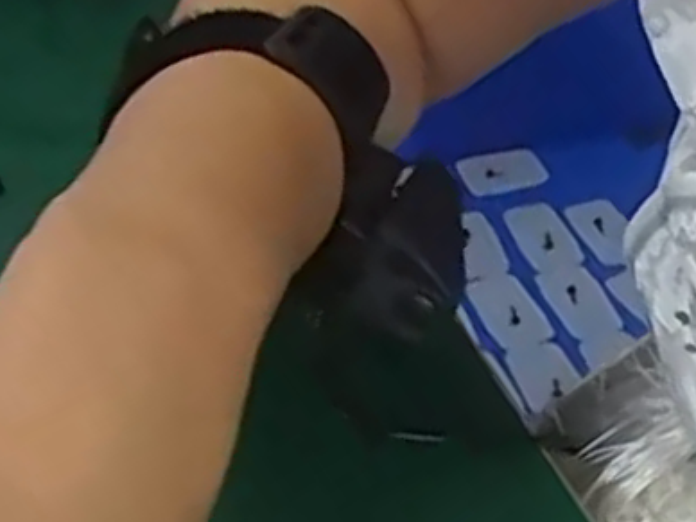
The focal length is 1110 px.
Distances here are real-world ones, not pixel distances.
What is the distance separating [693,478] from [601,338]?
45.7cm

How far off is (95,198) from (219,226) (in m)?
0.03

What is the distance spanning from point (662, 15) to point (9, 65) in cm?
27.4

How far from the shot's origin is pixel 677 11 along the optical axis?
238 millimetres

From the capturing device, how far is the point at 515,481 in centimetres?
31.4

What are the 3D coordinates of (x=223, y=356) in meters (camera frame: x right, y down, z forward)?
(-0.024, 0.018, 0.211)

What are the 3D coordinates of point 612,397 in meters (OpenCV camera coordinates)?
(0.087, 0.045, 0.364)

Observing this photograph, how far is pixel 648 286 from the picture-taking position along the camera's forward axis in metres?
0.26

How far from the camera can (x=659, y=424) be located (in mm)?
333

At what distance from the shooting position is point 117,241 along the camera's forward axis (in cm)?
21.3

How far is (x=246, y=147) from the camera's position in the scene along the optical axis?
23.7cm

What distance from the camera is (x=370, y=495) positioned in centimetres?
30.8

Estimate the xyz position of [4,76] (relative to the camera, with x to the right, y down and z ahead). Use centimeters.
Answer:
(-13.0, -6.9, 42.5)

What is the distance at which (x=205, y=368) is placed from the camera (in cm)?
20.7

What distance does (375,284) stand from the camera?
0.28m
